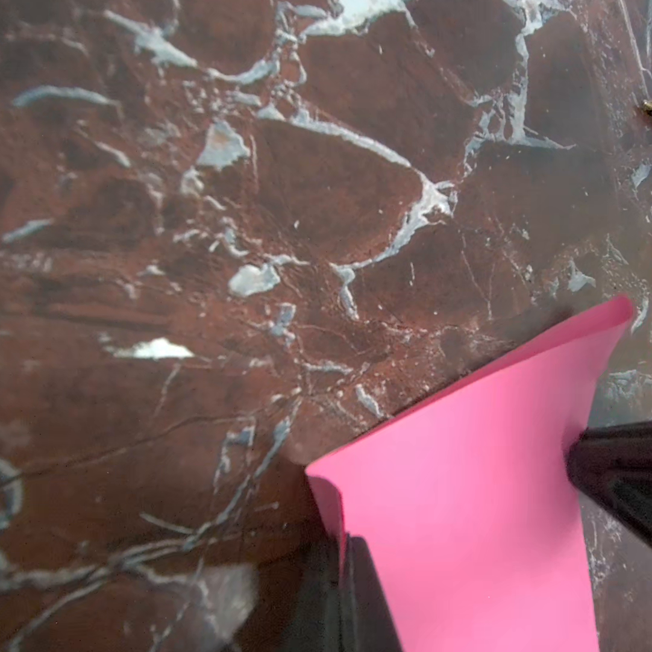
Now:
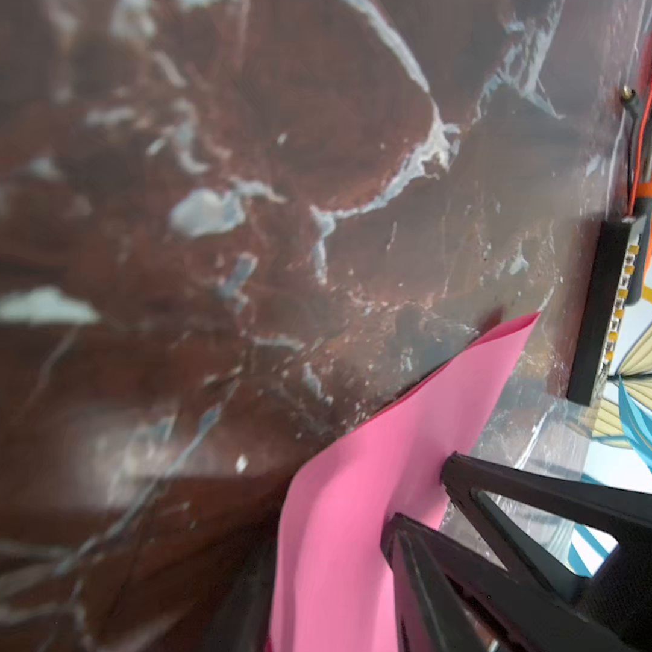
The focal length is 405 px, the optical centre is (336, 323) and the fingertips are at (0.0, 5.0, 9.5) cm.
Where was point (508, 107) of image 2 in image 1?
[500, 155]
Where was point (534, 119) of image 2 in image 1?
[536, 156]
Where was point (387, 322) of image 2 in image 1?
[432, 346]
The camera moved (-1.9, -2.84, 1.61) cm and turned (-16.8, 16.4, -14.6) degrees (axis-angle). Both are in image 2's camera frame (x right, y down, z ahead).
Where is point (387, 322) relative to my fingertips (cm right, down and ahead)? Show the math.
In image 1: (432, 346)
Lens distortion: small
Corrected for the turn = (432, 346) rotated by (16.8, -16.4, 14.6) degrees = (322, 236)
Parallax in y = 236 − 322 = -86 px
Pixels from centre = 236 − 323 = -87 px
Depth = (focal length × move down − pixels from centre × move ahead) ÷ parallax = (405 × (-2.84) − (-87) × 1.61) ÷ (-86) = (-1150.2 − (-140.07)) ÷ (-86) = -1010.13 ÷ (-86) = 11.7 cm
Right of the camera = (x − centre x) × depth ÷ focal length = (387 − 336) × 11.7 ÷ 405 = 1.5 cm
Down from the camera = (y − centre y) × depth ÷ focal length = (322 − 323) × 11.7 ÷ 405 = 0.0 cm
From the fingertips = (right, down, depth) − fingertips = (1.5, 0.0, 11.7) − (0.0, 5.0, 9.5) = (1.5, -5.0, 2.2) cm
Is that point where the fingertips would close? no
